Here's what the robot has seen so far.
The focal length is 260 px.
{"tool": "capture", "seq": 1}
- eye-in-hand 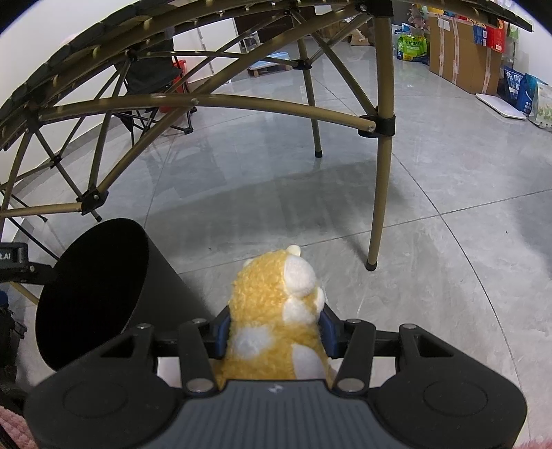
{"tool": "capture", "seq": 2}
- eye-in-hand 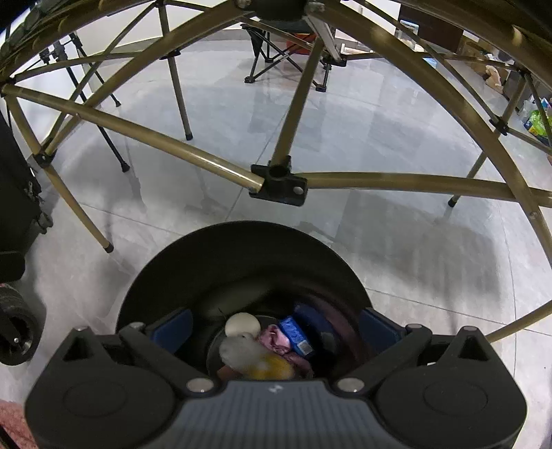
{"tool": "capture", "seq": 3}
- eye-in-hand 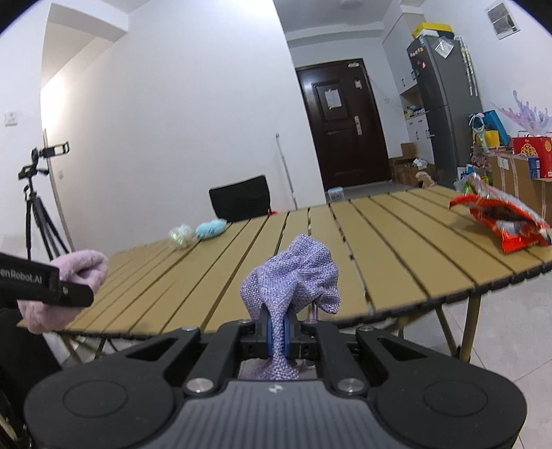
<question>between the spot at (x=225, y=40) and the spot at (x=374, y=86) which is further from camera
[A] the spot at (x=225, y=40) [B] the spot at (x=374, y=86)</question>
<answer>[B] the spot at (x=374, y=86)</answer>
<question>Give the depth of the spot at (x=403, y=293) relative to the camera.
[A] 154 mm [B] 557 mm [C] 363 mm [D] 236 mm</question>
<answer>[D] 236 mm</answer>
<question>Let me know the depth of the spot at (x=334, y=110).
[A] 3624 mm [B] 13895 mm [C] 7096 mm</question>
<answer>[A] 3624 mm</answer>
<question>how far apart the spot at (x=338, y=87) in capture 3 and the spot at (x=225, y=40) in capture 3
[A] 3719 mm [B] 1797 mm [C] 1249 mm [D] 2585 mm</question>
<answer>[D] 2585 mm</answer>
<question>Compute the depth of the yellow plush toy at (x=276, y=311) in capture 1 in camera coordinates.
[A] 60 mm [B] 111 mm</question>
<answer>[B] 111 mm</answer>
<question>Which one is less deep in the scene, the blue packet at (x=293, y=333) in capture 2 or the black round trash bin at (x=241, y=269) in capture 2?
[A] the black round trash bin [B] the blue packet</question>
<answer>[A] the black round trash bin</answer>
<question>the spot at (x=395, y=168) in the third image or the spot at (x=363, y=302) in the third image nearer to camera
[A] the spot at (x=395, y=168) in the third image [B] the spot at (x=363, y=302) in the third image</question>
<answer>[B] the spot at (x=363, y=302) in the third image</answer>
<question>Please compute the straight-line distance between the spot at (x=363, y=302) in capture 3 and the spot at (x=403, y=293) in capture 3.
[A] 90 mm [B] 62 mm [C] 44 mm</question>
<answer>[C] 44 mm</answer>
